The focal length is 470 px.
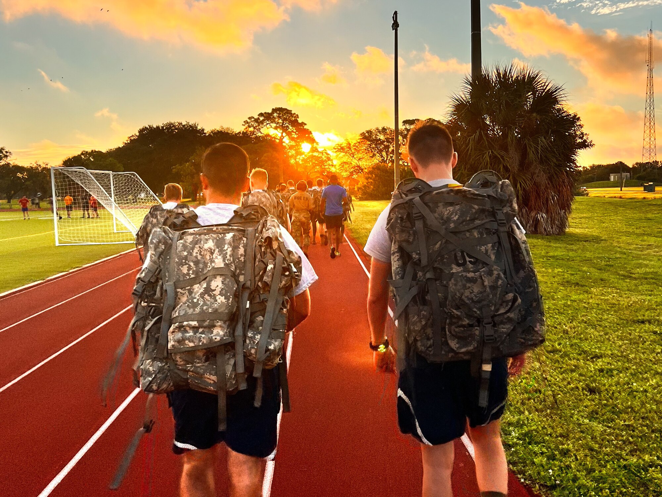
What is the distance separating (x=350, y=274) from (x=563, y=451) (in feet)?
24.4

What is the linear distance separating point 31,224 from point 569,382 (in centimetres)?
3802

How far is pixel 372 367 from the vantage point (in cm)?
527

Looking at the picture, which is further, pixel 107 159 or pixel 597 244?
pixel 107 159

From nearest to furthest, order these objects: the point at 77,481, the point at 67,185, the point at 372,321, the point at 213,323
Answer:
the point at 213,323 → the point at 372,321 → the point at 77,481 → the point at 67,185

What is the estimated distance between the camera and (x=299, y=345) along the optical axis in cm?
605

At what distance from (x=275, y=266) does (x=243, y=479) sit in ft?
3.17

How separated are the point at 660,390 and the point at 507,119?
13596 mm

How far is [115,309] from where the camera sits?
8.36 metres

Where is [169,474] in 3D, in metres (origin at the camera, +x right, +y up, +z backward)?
(-1.16, -1.63, -3.40)

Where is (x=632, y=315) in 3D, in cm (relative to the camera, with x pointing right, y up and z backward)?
(432, -96, -676)

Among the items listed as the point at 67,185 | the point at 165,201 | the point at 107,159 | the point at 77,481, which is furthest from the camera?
the point at 107,159

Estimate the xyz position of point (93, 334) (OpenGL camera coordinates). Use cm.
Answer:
(-348, -126, -689)

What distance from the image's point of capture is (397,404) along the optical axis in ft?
7.11

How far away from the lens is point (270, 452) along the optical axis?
2.16 meters

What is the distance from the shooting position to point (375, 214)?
32.4 m

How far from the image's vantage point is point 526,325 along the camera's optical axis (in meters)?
2.04

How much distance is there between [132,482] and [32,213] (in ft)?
197

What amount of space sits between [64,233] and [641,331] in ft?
88.8

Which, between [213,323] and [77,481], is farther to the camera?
[77,481]

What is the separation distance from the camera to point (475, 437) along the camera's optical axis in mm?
2207

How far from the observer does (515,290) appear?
2.00 m

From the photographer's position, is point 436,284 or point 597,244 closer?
point 436,284
